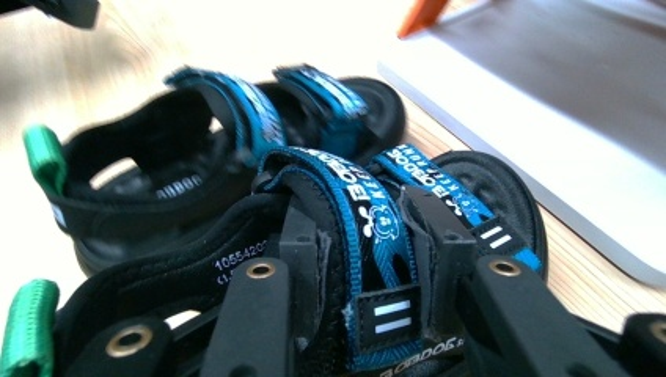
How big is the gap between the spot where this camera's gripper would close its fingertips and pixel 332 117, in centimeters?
6.4

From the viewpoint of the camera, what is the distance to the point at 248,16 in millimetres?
344

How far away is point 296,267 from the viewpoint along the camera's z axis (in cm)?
7.3

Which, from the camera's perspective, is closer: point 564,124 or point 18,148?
point 564,124

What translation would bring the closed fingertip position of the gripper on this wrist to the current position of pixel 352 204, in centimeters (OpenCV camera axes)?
(-0.4, -0.2, -2.9)

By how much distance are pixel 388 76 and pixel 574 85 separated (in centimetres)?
13.0

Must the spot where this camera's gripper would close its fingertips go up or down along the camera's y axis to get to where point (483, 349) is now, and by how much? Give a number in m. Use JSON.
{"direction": "down", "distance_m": 0.024}

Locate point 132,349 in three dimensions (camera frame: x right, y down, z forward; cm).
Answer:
(-3.1, 2.5, 5.3)

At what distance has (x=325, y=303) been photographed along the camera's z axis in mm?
76

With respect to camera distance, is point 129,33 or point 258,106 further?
point 129,33

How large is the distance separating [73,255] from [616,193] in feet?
0.99

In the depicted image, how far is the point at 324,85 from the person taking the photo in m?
0.17

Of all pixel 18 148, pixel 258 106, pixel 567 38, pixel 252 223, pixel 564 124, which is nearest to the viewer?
pixel 252 223

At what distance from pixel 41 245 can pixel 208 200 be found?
0.423 feet

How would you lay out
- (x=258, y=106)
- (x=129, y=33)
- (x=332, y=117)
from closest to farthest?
(x=258, y=106), (x=332, y=117), (x=129, y=33)

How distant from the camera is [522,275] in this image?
0.07 meters

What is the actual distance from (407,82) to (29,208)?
0.27 meters

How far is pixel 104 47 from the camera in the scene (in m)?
0.32

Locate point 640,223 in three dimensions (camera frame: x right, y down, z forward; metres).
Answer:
(0.156, 0.018, 0.171)

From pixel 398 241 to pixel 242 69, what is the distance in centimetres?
25.2

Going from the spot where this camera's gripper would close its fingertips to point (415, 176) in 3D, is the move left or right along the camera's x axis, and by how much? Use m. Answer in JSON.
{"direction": "right", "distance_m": 0.025}

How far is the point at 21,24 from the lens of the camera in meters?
0.36

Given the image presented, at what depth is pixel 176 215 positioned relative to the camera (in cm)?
14.1

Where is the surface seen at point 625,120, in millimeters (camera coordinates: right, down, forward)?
(187, -43, 216)

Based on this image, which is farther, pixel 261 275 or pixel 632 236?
pixel 632 236

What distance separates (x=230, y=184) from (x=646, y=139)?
0.24 meters

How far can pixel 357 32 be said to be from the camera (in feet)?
1.03
